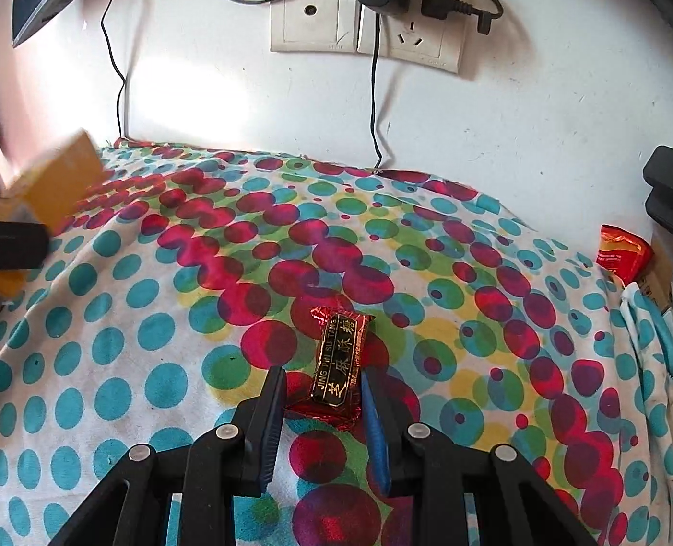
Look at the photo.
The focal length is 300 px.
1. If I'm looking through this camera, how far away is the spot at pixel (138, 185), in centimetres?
25.5 centimetres
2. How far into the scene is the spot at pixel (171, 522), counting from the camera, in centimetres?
7.1 centimetres
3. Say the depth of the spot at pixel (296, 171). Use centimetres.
26.7 centimetres
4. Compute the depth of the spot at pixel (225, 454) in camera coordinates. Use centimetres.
6.4 centimetres
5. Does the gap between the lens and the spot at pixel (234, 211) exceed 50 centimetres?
no
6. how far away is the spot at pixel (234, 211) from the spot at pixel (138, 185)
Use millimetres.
145 millimetres
